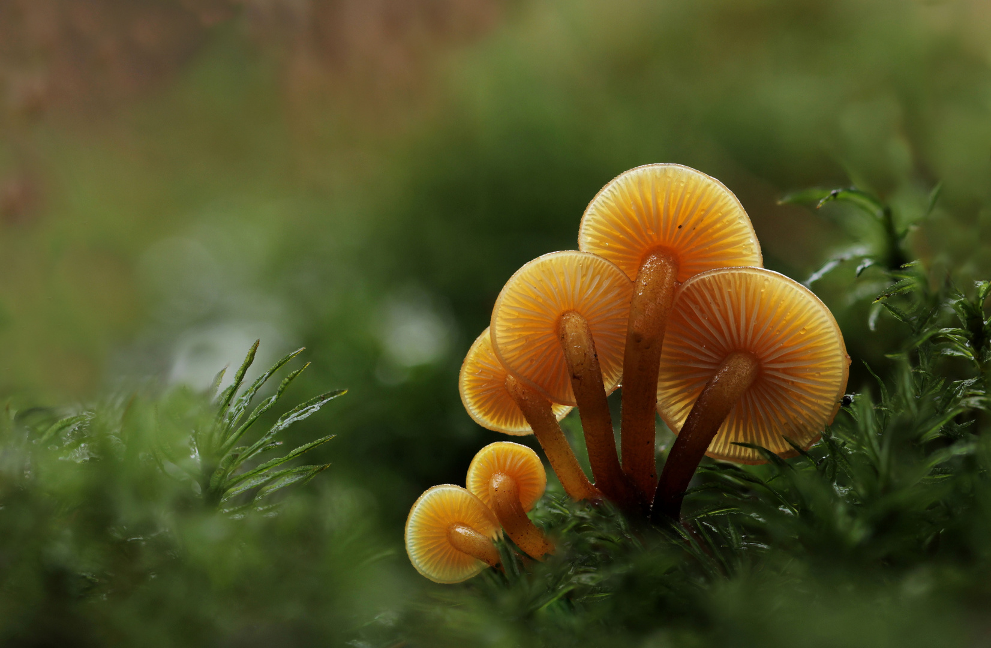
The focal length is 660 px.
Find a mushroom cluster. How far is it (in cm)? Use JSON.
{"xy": [641, 340], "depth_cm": 8.6}
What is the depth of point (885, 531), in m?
0.061
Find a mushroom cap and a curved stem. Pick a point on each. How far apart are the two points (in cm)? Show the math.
Mushroom cap: at (774, 345), depth ≈ 8.9 cm
Curved stem: at (644, 368), depth ≈ 8.6 cm
Gap in the image plane ≈ 1.8 cm
Depth gap = 8.9 - 8.6 = 0.3 cm
Distance = √(gap in the image plane² + depth gap²) = √(1.8² + 0.3²) = 1.8 cm
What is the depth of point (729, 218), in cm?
9.0
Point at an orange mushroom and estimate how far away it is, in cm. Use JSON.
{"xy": [658, 260], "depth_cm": 9.1}
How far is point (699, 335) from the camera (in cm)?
9.4
